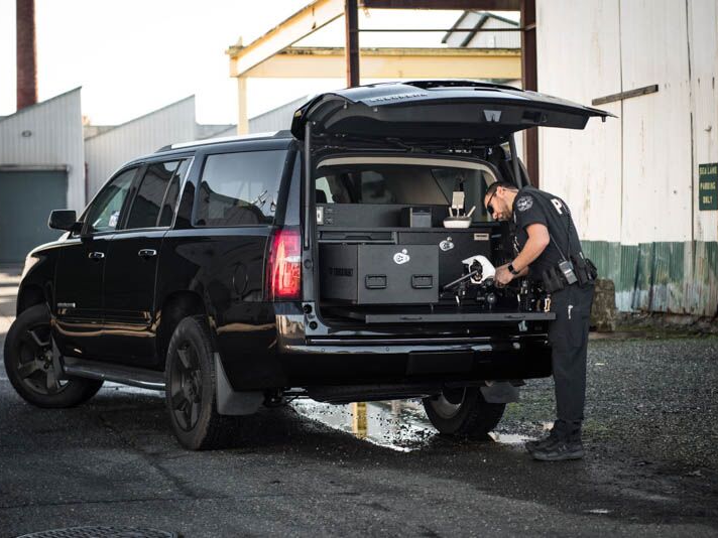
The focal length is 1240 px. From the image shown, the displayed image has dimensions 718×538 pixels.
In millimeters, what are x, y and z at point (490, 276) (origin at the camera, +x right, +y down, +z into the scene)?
(781, 45, 7373)

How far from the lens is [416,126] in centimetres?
744

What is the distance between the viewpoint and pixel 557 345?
7.21 meters

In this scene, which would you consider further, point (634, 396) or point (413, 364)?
point (634, 396)

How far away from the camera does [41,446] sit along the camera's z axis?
7.78 m

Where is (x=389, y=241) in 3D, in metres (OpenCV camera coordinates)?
(0.18, -0.16, 7.23)

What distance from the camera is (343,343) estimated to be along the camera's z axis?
6.85 metres

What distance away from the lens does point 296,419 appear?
9.01 metres

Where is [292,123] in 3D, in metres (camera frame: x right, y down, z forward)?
(-0.39, -0.86, 7.35)

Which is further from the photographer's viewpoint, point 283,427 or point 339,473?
point 283,427

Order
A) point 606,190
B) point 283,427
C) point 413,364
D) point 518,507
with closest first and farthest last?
point 518,507, point 413,364, point 283,427, point 606,190

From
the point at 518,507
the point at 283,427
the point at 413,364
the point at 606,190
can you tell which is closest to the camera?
the point at 518,507

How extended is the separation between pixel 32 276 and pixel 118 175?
1308 millimetres

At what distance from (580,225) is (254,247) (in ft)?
36.4

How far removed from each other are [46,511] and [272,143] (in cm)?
261

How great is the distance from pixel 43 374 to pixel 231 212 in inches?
121

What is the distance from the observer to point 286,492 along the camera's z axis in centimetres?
628

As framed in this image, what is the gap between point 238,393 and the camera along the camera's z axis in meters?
7.16

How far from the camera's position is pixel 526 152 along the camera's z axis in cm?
1926

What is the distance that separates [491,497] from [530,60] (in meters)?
14.4

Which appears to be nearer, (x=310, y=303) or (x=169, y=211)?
(x=310, y=303)

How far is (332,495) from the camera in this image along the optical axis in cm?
619

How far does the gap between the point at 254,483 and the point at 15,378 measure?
383 cm
